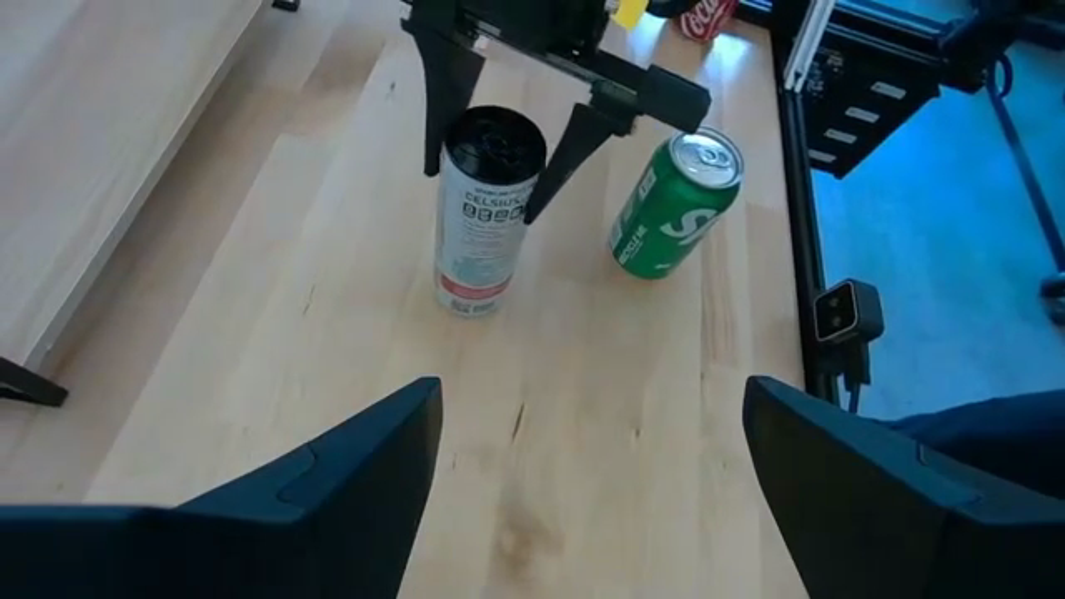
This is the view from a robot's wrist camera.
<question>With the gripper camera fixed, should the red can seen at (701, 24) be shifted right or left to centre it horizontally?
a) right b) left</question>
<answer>b</answer>
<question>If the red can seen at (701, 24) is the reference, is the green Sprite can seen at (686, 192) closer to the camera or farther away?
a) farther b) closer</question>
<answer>b</answer>
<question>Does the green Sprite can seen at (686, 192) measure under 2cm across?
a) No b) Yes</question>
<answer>a</answer>
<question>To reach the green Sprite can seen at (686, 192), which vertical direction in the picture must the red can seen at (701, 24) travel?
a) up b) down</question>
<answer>b</answer>
